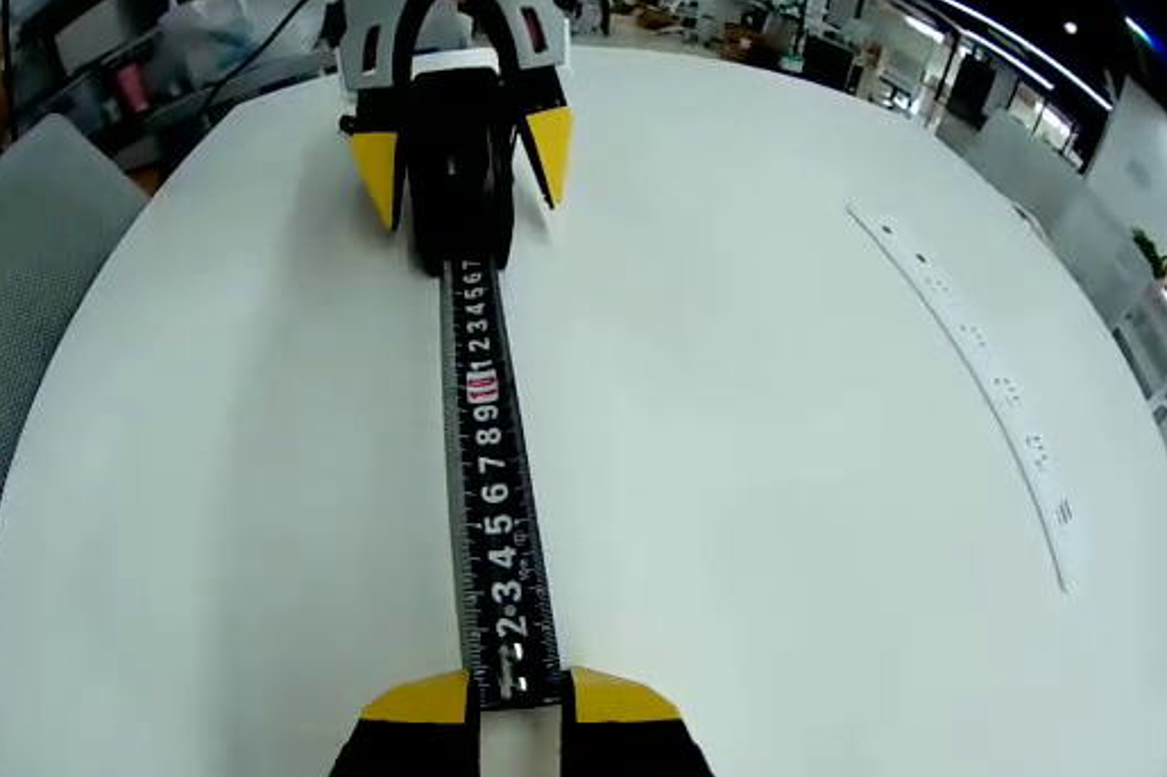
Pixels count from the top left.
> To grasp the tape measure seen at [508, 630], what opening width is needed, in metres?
0.024
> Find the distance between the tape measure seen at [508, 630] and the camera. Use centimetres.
12.0
